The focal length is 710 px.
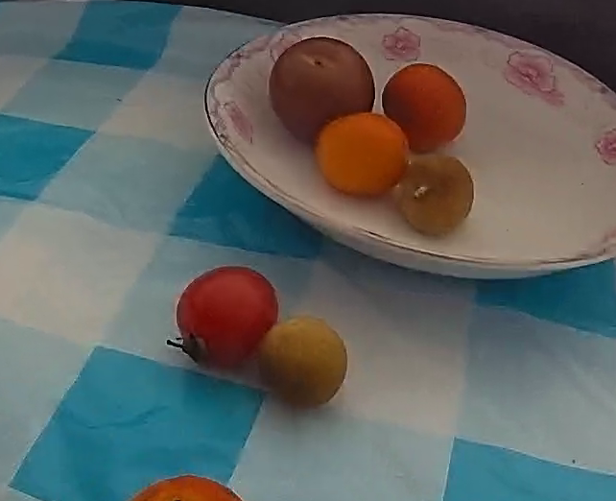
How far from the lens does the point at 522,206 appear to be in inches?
10.55

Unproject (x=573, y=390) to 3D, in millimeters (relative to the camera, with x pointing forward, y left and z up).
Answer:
(210, -84, -41)

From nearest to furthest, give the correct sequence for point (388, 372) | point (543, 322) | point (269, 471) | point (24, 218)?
1. point (269, 471)
2. point (388, 372)
3. point (543, 322)
4. point (24, 218)

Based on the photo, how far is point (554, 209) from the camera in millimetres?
266

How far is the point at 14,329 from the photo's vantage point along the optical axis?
0.21 m

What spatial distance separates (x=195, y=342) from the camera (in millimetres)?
199

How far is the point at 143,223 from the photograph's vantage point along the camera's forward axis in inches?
10.09

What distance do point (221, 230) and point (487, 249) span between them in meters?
0.10

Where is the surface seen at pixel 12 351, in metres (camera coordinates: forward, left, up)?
(0.204, 0.090, -0.030)

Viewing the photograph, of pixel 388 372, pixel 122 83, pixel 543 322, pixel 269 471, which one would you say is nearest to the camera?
pixel 269 471

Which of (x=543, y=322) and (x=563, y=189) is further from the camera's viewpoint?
(x=563, y=189)

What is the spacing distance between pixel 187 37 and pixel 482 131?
0.516 feet

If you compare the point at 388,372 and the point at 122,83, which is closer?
the point at 388,372

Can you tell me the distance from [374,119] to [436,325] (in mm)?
78

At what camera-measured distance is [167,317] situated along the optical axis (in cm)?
22.1

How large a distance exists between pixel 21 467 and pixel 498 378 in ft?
0.47

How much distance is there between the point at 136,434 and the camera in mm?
186

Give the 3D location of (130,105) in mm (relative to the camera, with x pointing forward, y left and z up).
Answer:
(318, 80, 69)

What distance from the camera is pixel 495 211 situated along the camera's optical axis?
0.26m

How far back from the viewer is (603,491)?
7.15 inches

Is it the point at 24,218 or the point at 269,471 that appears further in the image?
the point at 24,218

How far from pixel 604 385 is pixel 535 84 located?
0.16 metres

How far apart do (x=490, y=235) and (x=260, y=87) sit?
11.2 centimetres
